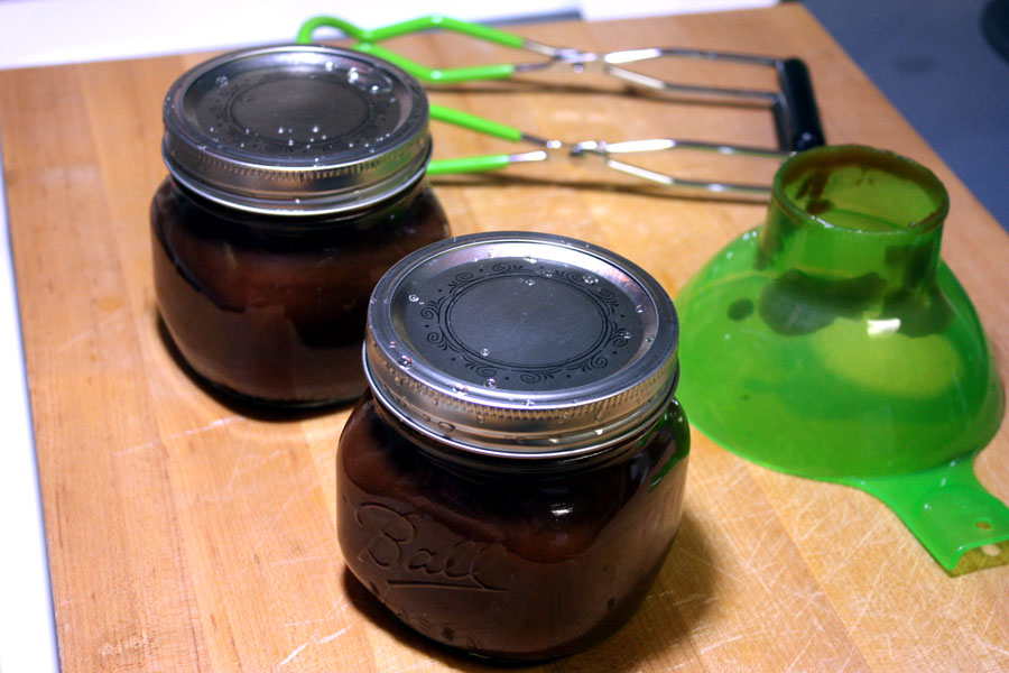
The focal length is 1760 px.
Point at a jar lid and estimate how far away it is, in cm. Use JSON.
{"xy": [521, 344], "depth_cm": 50.1}
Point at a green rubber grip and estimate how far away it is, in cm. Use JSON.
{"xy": [418, 26], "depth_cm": 77.5}
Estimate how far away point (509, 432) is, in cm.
47.9
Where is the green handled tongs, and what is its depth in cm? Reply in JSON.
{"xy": [611, 64], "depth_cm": 79.3}
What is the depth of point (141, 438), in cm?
59.9
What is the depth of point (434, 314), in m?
0.511
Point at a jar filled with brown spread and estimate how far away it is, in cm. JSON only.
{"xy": [515, 444], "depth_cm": 48.2}
